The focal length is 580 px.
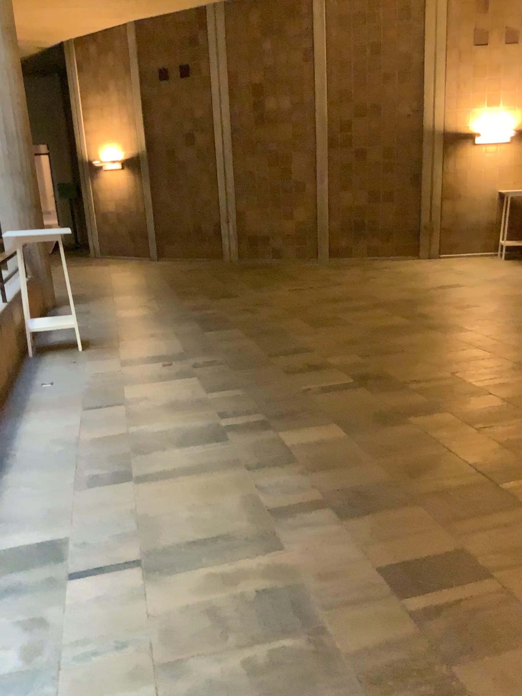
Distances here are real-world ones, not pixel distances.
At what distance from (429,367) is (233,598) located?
2.98m

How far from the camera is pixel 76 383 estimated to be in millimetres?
4715

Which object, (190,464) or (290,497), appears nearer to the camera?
(290,497)

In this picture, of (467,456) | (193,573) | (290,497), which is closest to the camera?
(193,573)

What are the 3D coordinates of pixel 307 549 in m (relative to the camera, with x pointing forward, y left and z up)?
(2.45, -0.20, -0.89)

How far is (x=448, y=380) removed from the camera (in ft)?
14.3

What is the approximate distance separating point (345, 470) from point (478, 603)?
1.11 metres

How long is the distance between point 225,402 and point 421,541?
78.3 inches

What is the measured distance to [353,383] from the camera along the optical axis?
441 cm

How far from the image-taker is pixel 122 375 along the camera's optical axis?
4.86 meters

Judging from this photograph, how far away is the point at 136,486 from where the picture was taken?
305 centimetres

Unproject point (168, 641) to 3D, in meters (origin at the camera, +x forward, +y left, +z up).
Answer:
(2.00, 0.32, -1.04)

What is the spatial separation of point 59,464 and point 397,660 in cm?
220

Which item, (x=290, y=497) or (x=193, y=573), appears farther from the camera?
(x=290, y=497)

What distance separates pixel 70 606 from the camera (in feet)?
7.17

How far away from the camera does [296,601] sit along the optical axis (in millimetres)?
2152

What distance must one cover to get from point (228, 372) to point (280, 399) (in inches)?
29.9

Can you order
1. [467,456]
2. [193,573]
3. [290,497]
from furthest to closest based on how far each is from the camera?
[467,456] → [290,497] → [193,573]

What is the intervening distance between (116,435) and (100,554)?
4.19ft

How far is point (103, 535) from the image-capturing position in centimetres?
262

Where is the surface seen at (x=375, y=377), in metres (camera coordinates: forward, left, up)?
(4.50, -0.90, -0.29)

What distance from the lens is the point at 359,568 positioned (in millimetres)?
2316
